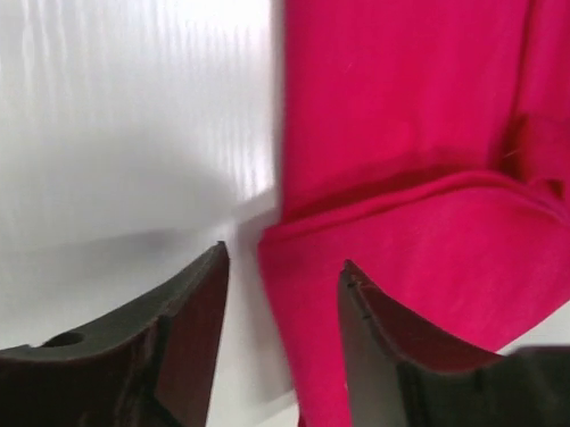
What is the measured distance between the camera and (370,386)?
0.278 feet

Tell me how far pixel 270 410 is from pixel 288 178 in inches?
4.48

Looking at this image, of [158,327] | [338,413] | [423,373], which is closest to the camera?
[423,373]

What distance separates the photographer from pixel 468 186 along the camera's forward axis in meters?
0.212

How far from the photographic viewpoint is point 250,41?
5.91 inches

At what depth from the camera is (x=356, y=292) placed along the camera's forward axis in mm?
110

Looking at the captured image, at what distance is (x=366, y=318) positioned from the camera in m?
0.092

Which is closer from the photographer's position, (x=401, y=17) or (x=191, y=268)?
(x=191, y=268)

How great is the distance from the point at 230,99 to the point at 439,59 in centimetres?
9.4

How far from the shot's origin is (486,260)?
0.247m

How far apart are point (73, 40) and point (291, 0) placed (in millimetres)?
70

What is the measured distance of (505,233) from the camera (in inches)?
9.69

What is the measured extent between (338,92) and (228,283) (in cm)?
8.2

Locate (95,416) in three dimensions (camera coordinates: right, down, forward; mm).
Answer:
(-26, 28, 61)

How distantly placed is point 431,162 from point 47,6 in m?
0.161

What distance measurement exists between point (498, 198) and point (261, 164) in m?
0.133

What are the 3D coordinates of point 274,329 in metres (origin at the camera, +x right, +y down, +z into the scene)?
(-0.004, 0.052, 0.197)

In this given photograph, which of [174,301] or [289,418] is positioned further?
[289,418]

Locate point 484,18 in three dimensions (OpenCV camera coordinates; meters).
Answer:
(0.088, -0.086, 0.192)

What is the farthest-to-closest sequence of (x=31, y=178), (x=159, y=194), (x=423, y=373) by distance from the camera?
(x=159, y=194) > (x=31, y=178) > (x=423, y=373)

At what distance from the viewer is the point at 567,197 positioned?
24.0cm

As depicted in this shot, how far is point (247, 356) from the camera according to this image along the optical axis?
193 millimetres

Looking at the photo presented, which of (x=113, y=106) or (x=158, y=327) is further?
(x=113, y=106)
